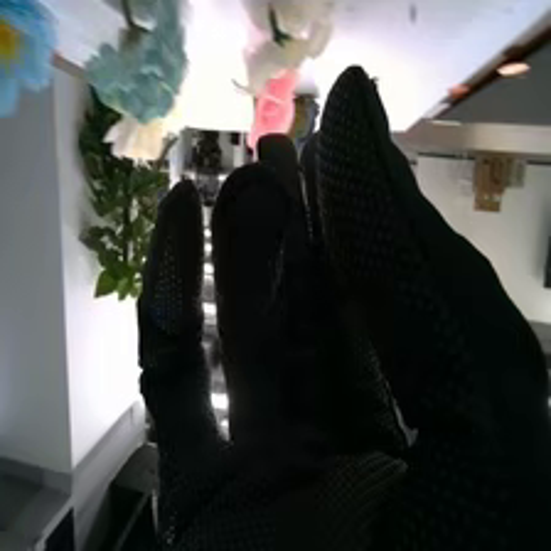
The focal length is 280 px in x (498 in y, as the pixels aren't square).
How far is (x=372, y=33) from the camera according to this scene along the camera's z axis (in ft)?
0.515

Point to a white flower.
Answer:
[293, 38]

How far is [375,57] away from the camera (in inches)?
6.97

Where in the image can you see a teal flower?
[138, 67]

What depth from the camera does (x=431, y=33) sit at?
0.148m

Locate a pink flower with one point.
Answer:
[274, 109]

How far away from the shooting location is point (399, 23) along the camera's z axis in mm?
145
